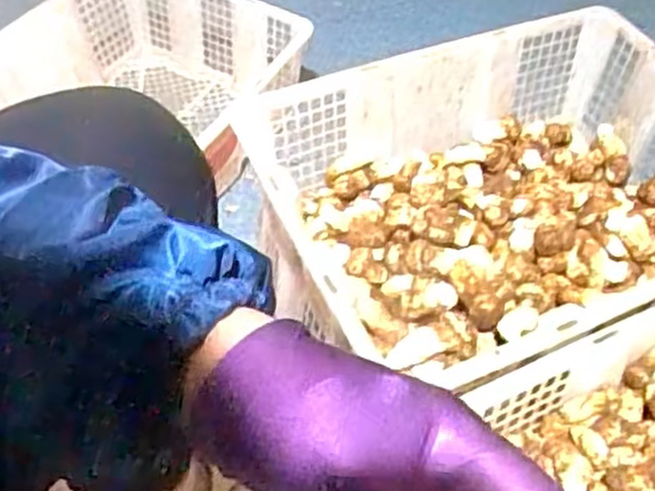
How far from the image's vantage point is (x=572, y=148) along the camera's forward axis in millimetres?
911

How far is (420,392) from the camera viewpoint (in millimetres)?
269

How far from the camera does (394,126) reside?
817 mm

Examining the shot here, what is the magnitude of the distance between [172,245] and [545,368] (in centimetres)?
36.3

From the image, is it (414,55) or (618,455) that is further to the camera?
(414,55)

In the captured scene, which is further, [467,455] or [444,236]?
[444,236]

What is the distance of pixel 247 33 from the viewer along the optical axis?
116.7 cm

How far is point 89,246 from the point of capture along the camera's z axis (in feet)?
0.951

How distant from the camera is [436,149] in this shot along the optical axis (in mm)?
874

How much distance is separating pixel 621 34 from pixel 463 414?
699mm

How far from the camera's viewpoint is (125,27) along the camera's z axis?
1246mm

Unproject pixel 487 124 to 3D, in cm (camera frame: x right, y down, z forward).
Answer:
(19.0, -14.4, 87.6)

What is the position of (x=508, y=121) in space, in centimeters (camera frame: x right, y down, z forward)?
(21.4, -14.7, 86.7)

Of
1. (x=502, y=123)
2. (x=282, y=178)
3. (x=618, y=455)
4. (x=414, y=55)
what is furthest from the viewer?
(x=502, y=123)

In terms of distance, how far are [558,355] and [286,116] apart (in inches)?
14.26

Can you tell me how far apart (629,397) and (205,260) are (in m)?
0.430

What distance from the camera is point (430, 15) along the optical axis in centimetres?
144.4

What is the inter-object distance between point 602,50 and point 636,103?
7.7 centimetres

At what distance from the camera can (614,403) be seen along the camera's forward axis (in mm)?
575

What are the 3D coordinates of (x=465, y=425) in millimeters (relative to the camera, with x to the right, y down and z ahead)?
(48, 62, 264)

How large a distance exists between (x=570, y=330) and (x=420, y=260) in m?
0.195

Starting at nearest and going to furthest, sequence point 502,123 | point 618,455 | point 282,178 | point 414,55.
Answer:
point 618,455 → point 282,178 → point 414,55 → point 502,123

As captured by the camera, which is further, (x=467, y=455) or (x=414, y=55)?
(x=414, y=55)
